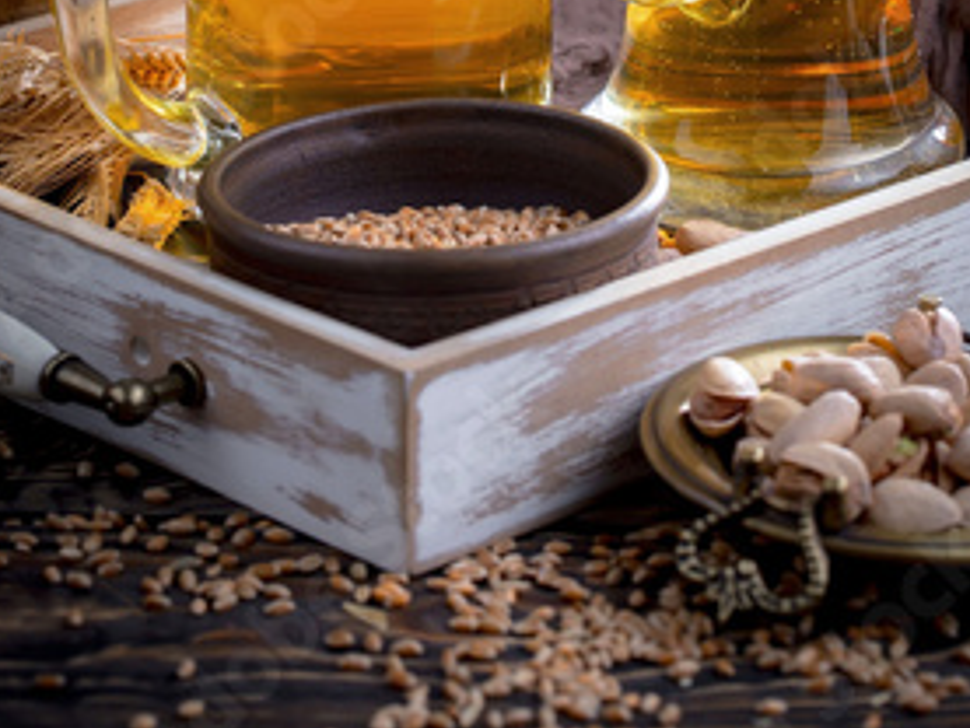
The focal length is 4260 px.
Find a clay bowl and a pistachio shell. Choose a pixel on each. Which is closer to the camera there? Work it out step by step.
Clay bowl: at (432, 180), depth ≈ 100.9 cm
Pistachio shell: at (824, 477), depth ≈ 89.9 cm
Compare the depths: 89.9 < 100.9
Answer: pistachio shell
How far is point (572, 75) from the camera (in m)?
1.16
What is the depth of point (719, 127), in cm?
105.9
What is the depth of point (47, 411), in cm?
99.2
